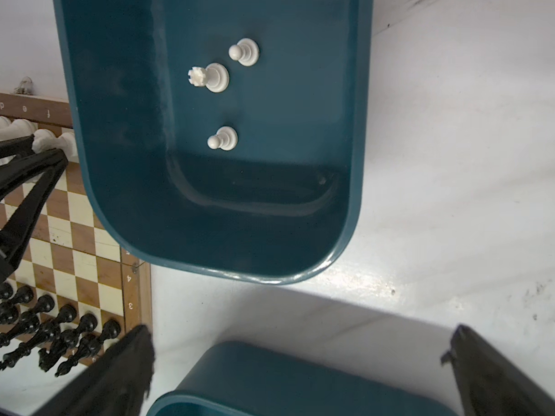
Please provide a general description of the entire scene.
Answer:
A camera looks down on a pale, marked surface holding two teal plastic containers, the upper of which contains three small white chess pieces. At the left is a wooden checkered board with white and black chess pieces along its opposite sides. Dark, blurred gripper parts appear at the lower corners, and another black mechanical part extends over the board.
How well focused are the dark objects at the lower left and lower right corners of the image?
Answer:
Blurred and out of focus.
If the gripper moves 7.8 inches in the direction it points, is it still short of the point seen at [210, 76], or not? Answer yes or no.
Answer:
no
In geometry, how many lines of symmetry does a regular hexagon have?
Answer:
A regular hexagon has six lines of symmetry.
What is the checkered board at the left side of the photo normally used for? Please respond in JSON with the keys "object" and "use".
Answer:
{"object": "chessboard", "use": "playing chess"}
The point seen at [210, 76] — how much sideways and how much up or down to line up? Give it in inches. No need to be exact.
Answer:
2 inches to the left, 2 inches up
